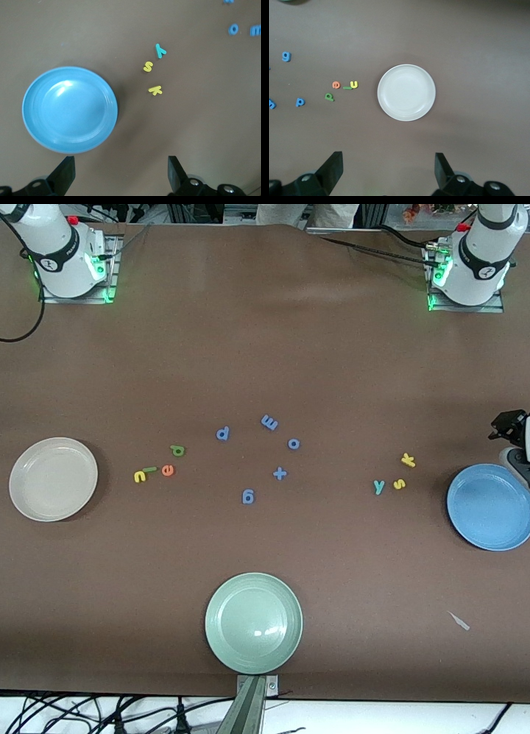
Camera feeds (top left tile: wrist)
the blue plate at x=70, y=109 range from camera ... 36.2 centimeters
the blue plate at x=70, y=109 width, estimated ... 19.9 centimeters
